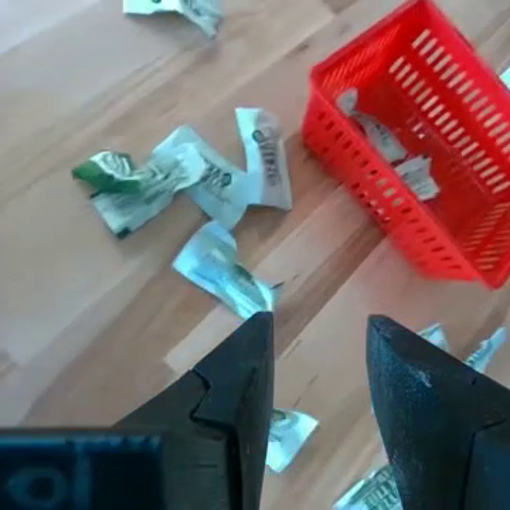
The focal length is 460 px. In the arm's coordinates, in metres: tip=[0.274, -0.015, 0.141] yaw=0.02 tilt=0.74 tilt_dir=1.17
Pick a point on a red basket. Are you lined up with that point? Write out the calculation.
Red basket: pixel (432, 92)
Where the gripper would land if it went straight down: (206, 377)
Offset right in the picture ≈ 0.138 m
Offset up in the picture ≈ 0.188 m
Picture right, in the arm's axes = (cos(yaw), sin(yaw)) = (cos(0.02), sin(0.02)) = (1.000, 0.020)
Picture up, in the arm's axes = (-sin(yaw), cos(yaw)) = (-0.020, 1.000)
Move = offset right * picture right + offset up * picture up = 0.138 * (1.000, 0.020) + 0.188 * (-0.020, 1.000) = (0.134, 0.191) m
New position = tip + move = (0.274, -0.015) + (0.134, 0.191) = (0.408, 0.176) m
Distance to move = sqrt(0.134^2 + 0.191^2) = 0.233 m
Lined up (within 0.02 m)? 0.233 >= 0.02, so no
